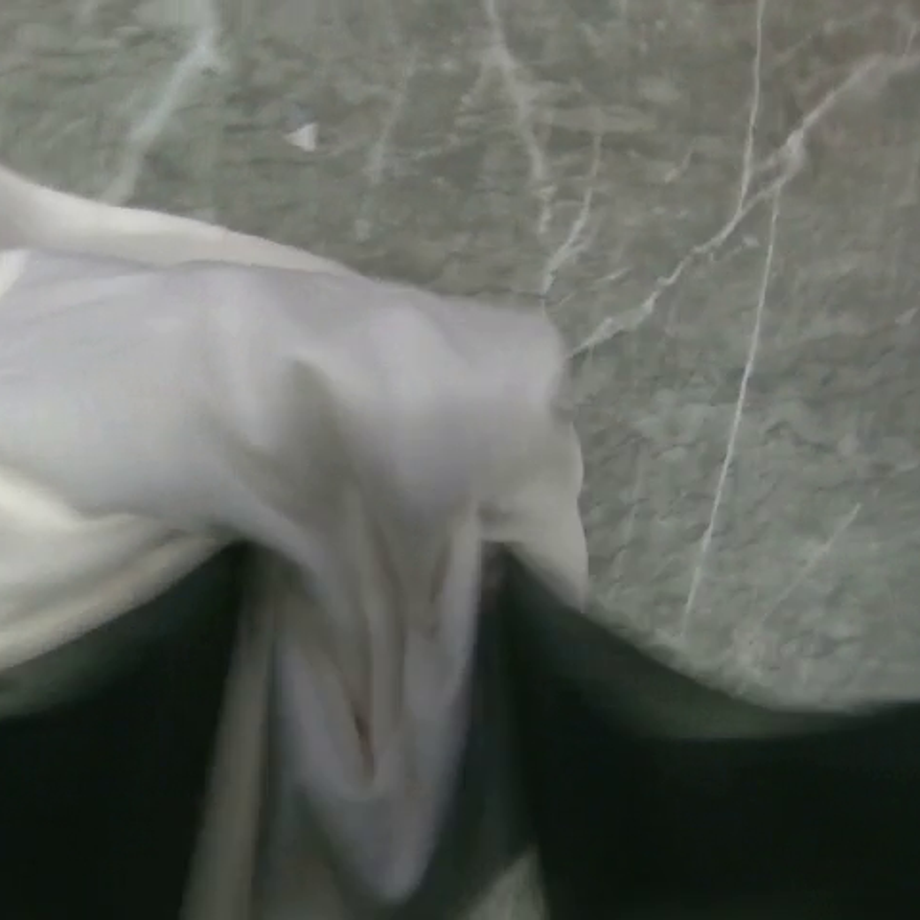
Depth of the white cloth located at (175, 403) from the viewer, in centimetres? Answer in JSON.
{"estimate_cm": 18.6}
Is the white cloth located at (175, 403) to the gripper's left or to its right? Answer in JSON.
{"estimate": "left"}
